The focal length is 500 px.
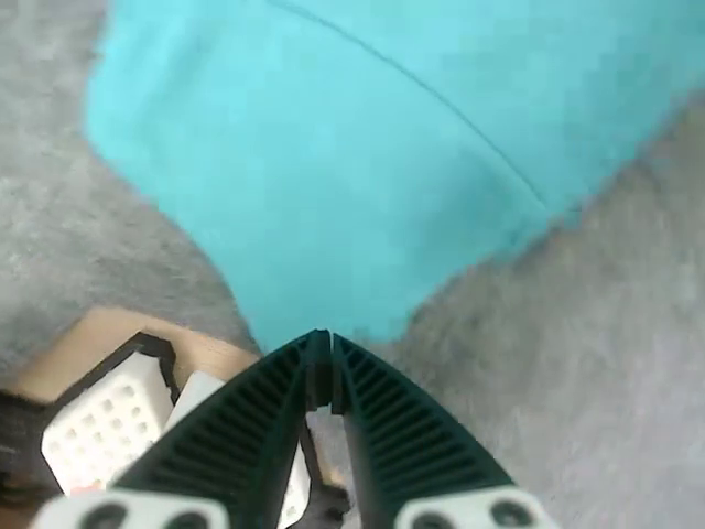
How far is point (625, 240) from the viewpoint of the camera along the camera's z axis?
0.176 metres

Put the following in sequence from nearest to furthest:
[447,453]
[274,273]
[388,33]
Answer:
[447,453], [388,33], [274,273]

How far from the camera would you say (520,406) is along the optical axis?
0.651 ft

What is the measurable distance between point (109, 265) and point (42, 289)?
0.092ft

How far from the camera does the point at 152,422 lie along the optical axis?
19.3 cm

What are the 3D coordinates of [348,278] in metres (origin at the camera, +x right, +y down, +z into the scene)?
(-0.006, 0.005, 0.186)

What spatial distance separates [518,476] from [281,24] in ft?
0.636

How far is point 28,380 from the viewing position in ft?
0.680

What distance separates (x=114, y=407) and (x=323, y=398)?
111mm

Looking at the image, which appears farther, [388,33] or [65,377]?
[65,377]

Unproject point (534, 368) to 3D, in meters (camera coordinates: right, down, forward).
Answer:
(0.066, 0.040, 0.193)

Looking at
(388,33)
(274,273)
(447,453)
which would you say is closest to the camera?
(447,453)

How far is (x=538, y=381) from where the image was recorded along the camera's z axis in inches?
7.66

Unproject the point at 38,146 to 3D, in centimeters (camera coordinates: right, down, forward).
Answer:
(-10.8, -4.0, 16.6)

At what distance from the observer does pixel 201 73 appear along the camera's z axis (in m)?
0.157

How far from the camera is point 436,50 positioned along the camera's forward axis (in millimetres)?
155

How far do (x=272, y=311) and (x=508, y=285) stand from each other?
0.293ft

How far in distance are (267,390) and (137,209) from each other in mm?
102

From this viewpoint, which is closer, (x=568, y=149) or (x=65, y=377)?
(x=568, y=149)

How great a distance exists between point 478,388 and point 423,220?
7.2 centimetres

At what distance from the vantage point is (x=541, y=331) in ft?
0.615

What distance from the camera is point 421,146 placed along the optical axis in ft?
0.546
